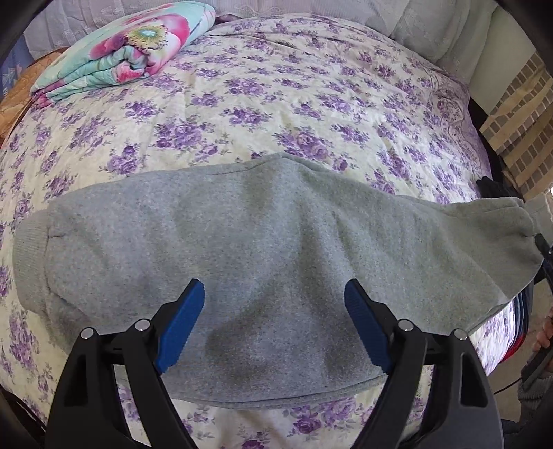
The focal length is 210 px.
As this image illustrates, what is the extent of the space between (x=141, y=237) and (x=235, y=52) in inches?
20.16

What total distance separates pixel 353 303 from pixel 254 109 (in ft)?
0.916

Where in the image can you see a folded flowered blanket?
[121,58]

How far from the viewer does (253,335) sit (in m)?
0.130

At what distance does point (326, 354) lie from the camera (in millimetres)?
130

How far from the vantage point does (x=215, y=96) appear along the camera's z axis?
0.276 m

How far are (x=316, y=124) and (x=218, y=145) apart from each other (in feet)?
0.476

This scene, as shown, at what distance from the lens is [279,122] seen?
0.266 meters

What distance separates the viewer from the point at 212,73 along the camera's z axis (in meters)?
0.309

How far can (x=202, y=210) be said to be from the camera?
15.3 centimetres

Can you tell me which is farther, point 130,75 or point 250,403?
point 130,75

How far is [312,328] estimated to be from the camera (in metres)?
0.139

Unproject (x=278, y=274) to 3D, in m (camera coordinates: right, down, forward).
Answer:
(0.004, 0.034, 0.152)

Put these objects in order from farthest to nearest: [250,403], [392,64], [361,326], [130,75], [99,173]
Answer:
1. [392,64]
2. [130,75]
3. [99,173]
4. [250,403]
5. [361,326]

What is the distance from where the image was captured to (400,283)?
0.548 ft

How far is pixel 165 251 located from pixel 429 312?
243 mm

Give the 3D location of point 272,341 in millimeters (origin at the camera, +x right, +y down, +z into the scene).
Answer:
(-1, 78, 131)

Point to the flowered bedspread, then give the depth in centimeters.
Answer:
(276, 103), 29.0 centimeters

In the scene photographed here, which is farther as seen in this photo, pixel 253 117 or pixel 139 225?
pixel 253 117
